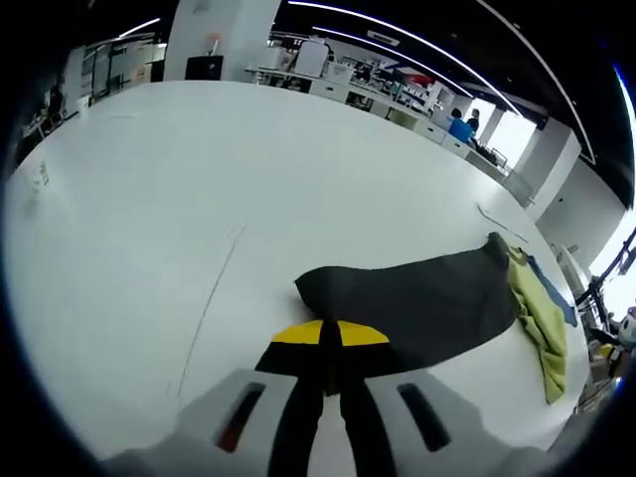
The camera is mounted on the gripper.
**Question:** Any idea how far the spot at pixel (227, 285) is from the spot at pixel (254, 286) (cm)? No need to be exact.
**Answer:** 2 centimeters.

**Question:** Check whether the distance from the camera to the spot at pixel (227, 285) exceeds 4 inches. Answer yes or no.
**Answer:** Yes.

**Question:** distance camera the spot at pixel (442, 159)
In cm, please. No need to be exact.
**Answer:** 64 centimeters.

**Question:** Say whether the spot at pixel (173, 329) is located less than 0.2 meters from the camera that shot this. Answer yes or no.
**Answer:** Yes.

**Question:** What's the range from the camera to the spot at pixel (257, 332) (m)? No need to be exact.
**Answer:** 0.12 meters.

